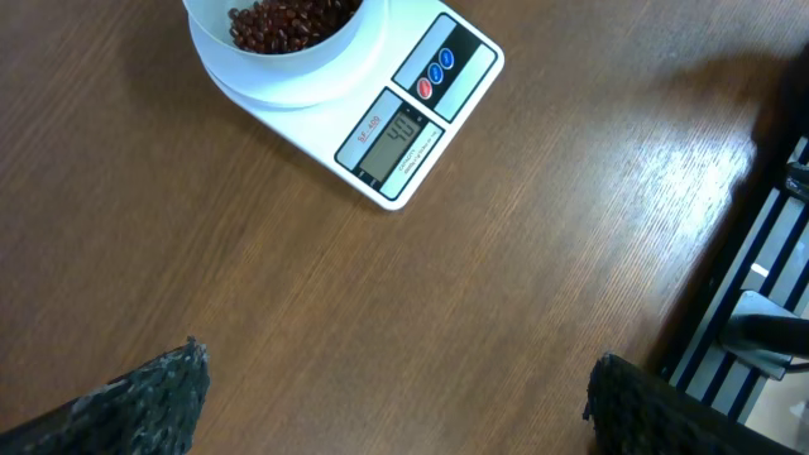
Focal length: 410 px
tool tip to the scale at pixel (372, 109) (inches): 10
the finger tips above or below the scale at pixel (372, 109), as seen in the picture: below
